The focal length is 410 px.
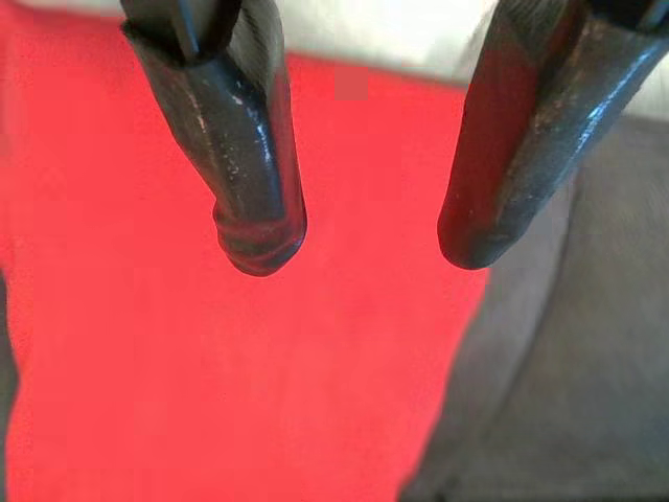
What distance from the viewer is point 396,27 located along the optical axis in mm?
671

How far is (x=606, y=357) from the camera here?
451 mm

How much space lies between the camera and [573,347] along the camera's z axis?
1.464ft

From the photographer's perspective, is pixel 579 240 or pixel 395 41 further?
pixel 395 41

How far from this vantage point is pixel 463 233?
0.09 m

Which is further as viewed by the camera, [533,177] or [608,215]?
[608,215]

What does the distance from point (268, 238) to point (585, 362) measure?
19.23 inches

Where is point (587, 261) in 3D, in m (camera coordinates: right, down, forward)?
(0.250, 0.006, 0.407)

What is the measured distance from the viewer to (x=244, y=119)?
0.06 m

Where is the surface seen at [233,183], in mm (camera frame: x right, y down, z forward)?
(-16, -11, 63)

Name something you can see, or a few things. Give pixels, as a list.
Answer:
- pillow (188, 344)

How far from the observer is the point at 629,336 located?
0.44 m

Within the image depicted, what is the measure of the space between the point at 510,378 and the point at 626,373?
13.0 centimetres

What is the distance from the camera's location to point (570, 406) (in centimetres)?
48.9

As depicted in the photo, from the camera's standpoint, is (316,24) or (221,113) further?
(316,24)

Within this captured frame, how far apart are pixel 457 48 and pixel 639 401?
1.933 feet

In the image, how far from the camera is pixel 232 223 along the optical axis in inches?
2.92
